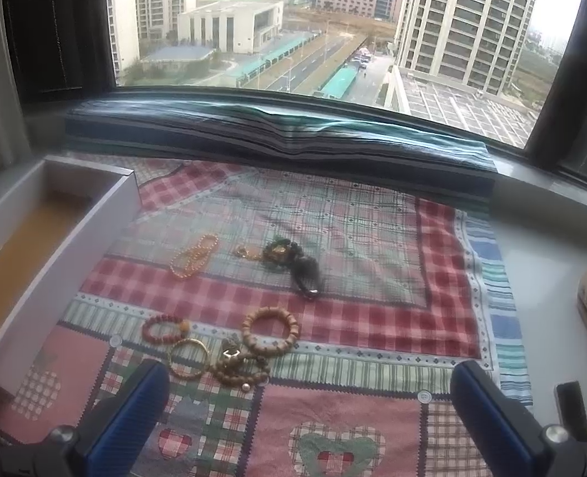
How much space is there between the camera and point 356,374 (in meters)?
0.470

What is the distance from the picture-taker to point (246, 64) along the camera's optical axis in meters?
0.827

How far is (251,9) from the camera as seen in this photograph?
72.6 cm

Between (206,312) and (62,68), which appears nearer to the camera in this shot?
(206,312)

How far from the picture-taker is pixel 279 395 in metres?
0.440

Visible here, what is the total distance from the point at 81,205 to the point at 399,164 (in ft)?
2.451

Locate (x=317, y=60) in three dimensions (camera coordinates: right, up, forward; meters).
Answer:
(0.057, 0.460, 0.797)

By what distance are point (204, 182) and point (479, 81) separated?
743 mm

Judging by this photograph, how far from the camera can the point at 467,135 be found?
0.799 m

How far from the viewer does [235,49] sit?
0.805 metres

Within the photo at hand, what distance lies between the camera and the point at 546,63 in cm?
62.1

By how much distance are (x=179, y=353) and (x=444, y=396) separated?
0.412 m

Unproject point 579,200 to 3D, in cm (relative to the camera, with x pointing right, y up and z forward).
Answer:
(78.4, 12.1, 69.4)

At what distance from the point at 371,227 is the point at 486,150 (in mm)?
395

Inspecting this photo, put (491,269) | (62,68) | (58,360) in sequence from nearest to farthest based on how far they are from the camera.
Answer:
(58,360)
(491,269)
(62,68)

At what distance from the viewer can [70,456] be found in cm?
6.1

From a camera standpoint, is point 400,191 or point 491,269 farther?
point 400,191

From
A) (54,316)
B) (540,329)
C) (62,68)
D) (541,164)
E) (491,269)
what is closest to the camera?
(54,316)

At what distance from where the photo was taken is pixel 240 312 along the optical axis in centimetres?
53.6

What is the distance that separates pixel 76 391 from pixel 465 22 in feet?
3.585

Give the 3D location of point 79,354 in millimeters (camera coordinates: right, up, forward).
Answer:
(-348, -179, 450)

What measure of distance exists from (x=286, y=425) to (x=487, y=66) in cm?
91.1

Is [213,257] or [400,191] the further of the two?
[400,191]
